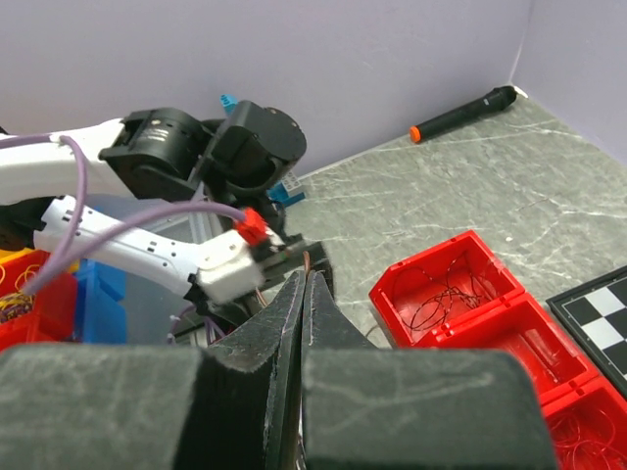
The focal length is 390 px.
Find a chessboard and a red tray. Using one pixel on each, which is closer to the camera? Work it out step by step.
Chessboard: pixel (591, 310), depth ≈ 53.1 cm
Red tray: pixel (409, 303), depth ≈ 60.7 cm
Depths: 53.1 < 60.7
Closer to the camera: chessboard
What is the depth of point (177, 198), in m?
0.35
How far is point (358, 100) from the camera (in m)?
0.79
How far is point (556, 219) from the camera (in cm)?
65.3
